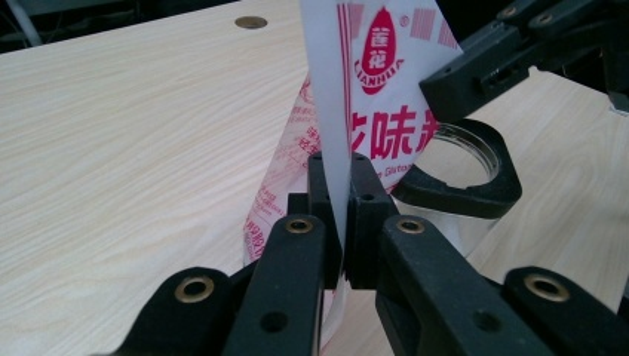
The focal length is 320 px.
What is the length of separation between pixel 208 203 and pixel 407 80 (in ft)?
0.59

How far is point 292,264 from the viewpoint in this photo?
2.49 inches

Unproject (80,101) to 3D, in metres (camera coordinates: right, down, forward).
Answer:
(-0.237, -0.078, 0.324)

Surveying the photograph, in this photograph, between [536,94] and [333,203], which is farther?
[536,94]

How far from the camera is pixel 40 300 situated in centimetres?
19.2

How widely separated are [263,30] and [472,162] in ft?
1.25

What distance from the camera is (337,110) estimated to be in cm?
7.4

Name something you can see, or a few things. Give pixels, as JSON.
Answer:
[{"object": "clear glass jar", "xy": [475, 149]}, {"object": "white film", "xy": [386, 89]}]

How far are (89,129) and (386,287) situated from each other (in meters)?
0.32

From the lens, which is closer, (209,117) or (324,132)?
(324,132)

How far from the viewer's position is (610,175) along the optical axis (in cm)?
31.5

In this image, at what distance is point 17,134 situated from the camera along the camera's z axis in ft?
0.94

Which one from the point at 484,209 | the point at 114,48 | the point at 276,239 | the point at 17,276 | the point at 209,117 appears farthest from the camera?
the point at 114,48

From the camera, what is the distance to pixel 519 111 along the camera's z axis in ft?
1.25

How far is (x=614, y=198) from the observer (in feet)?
0.97

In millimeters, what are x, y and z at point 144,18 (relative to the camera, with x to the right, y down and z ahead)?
(-584, -549, 1098)

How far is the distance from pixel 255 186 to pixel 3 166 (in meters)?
0.20

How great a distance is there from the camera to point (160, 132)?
0.30 metres
